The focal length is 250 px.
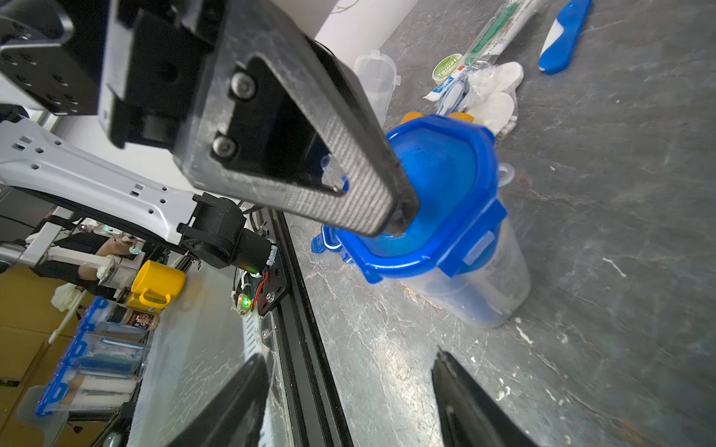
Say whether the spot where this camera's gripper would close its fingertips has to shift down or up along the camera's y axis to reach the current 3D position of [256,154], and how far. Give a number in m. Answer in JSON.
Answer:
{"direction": "up", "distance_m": 0.076}

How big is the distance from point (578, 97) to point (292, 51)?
0.293 meters

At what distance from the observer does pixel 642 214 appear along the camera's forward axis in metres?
0.174

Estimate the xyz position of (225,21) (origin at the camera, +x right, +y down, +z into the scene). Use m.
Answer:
(-0.039, -0.059, 0.079)

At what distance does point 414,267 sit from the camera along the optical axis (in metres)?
0.105

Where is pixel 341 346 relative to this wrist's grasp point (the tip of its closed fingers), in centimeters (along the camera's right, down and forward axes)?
(-1.2, 8.0, 18.9)

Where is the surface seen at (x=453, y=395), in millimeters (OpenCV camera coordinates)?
(33, 51, 79)

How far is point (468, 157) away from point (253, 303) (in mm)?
397

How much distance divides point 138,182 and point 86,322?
583 mm

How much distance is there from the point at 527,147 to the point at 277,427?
0.390 meters

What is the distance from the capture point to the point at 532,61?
0.952ft

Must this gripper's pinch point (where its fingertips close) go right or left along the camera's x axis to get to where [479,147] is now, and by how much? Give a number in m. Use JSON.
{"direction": "right", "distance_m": 0.055}

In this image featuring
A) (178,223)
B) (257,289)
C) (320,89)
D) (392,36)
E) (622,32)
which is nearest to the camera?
(320,89)

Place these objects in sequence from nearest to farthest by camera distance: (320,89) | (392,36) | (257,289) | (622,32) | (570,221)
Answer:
(320,89)
(570,221)
(622,32)
(257,289)
(392,36)

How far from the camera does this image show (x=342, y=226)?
80mm

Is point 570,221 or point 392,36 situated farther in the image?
point 392,36

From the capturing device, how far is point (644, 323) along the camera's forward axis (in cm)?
15.2

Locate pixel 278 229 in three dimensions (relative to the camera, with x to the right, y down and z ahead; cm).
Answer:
(-14.4, 1.3, 49.6)

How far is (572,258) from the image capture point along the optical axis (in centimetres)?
18.7

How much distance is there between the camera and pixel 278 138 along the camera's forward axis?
105mm

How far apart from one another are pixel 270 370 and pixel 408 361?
19.9 cm

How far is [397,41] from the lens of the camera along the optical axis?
1.767ft

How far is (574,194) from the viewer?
0.673 feet

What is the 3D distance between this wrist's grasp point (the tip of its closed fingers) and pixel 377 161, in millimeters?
71

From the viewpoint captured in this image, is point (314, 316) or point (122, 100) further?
point (314, 316)

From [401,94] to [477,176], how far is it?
0.386m

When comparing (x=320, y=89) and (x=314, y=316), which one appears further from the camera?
(x=314, y=316)
